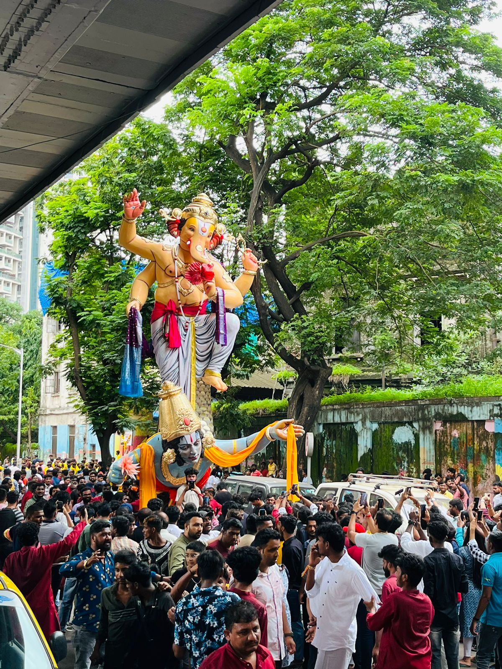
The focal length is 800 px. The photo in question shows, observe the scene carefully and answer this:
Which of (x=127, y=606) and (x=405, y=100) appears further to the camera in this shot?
(x=405, y=100)

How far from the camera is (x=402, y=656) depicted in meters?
5.66

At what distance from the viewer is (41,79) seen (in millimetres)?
6379

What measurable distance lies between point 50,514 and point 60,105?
4.23 m

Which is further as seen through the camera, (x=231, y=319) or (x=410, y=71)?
(x=410, y=71)

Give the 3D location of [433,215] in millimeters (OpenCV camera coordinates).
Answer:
(4085, -2669, 18031)

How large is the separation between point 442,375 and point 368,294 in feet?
20.2

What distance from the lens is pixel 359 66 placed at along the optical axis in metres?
18.7

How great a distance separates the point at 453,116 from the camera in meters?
17.8

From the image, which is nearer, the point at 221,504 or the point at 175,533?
the point at 175,533

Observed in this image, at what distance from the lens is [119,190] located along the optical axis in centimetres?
2328

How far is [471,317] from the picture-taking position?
18.1m

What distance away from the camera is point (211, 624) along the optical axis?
463 centimetres

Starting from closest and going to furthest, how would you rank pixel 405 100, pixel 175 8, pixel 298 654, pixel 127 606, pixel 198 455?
pixel 127 606
pixel 175 8
pixel 298 654
pixel 198 455
pixel 405 100

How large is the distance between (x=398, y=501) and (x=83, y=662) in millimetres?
5714

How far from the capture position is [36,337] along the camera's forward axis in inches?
2042

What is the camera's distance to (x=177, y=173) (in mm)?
23672

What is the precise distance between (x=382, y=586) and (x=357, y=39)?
1469cm

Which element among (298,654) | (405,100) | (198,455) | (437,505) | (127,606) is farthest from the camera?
(405,100)

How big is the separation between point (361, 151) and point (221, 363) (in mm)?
7195

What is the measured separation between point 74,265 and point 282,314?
705 centimetres

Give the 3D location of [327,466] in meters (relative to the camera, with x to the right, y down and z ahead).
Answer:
(2.47, 4.24, 25.86)

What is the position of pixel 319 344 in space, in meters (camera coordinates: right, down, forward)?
(1.67, 0.24, 19.47)
